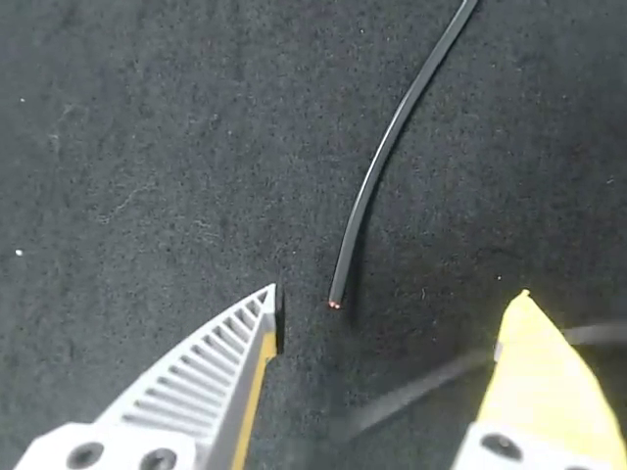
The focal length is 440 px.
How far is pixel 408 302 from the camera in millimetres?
153

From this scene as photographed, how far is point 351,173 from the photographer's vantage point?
0.16 meters

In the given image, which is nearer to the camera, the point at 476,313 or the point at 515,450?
the point at 515,450

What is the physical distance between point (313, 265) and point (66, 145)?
0.10 metres

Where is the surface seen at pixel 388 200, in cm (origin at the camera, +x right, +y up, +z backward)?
(3.0, 1.0, -15.5)

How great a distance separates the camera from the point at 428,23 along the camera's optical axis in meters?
0.16

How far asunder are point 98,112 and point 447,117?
12.4cm

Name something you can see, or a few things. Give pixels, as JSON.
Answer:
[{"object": "black cable", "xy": [336, 299]}]

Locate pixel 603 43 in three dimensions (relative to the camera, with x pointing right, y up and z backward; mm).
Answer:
(105, 65, -156)

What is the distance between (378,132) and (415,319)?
0.07m

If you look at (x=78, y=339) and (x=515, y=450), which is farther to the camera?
(x=78, y=339)

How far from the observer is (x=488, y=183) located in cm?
15.4

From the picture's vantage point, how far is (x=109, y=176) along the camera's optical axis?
0.16 metres

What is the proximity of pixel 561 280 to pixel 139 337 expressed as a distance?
14.6cm

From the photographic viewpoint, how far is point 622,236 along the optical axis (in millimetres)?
151

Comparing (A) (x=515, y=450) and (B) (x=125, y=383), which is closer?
(A) (x=515, y=450)

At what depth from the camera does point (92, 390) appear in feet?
0.51

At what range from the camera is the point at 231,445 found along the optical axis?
3.34 inches
